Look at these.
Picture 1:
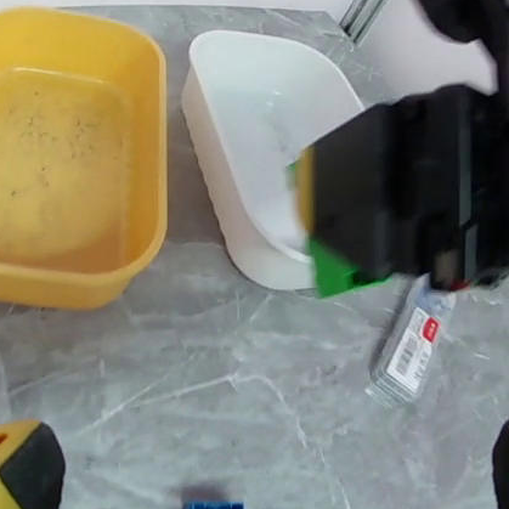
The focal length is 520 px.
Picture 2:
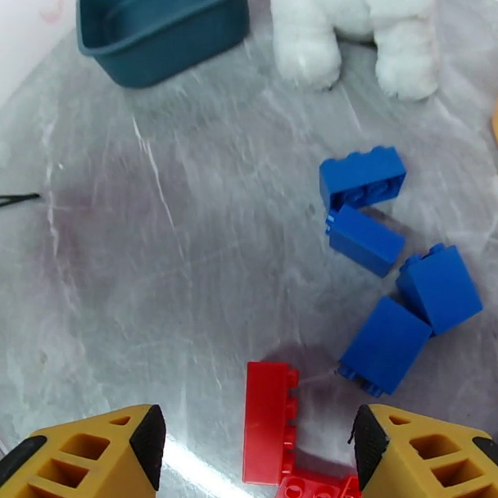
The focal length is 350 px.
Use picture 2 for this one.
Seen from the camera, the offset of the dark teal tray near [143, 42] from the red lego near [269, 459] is 9 cm left, 26 cm up and 7 cm forward.
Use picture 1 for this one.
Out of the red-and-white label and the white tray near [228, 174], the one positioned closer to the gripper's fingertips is the white tray.
